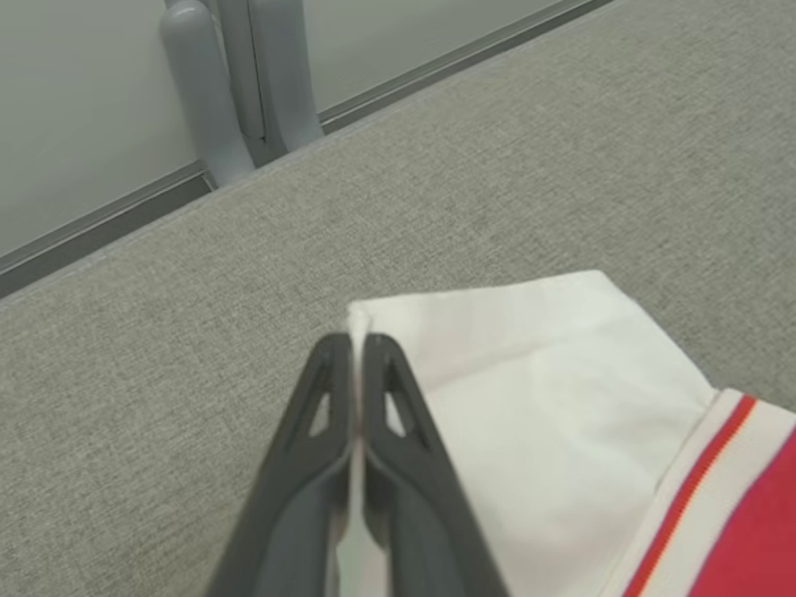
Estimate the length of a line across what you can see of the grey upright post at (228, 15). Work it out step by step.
Real size ≈ 10.7 cm
Endpoints: (160, 29), (302, 1)
Apparent size = √((302 − 160)² + (29 − 1)²) = 145 px
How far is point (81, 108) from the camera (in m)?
0.465
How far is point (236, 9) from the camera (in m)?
0.466
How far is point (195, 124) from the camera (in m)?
0.533
